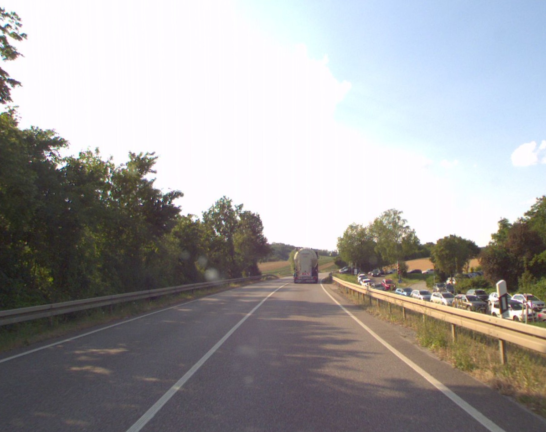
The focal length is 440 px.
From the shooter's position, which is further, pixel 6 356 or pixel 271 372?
pixel 6 356

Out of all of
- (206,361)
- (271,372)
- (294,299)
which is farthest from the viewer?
(294,299)

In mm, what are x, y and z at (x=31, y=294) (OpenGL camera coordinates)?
(-8488, -2738, -15533)

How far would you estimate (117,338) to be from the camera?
10.6m

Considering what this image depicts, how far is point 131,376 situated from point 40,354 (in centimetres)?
314

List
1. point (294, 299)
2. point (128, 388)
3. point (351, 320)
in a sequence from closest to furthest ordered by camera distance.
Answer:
point (128, 388)
point (351, 320)
point (294, 299)

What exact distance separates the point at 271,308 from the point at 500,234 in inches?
2172

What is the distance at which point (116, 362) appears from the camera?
297 inches

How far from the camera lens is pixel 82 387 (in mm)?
5925

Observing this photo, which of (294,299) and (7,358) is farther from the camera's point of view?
(294,299)

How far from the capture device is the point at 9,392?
5.76 meters

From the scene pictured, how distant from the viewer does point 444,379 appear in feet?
19.5

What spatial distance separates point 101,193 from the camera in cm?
2132

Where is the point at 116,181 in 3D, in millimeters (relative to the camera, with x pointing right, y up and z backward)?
(-8319, 1745, -24213)

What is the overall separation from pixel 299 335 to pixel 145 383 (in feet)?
16.6

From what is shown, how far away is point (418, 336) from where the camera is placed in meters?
9.38

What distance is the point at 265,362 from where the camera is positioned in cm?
737

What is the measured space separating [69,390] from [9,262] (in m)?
10.7

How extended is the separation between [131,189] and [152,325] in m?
13.3

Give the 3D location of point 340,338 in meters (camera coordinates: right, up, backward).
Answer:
(1.59, -2.83, -10.08)

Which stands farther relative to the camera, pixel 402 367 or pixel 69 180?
pixel 69 180

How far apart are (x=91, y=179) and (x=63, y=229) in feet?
7.81

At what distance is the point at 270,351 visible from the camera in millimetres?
8464
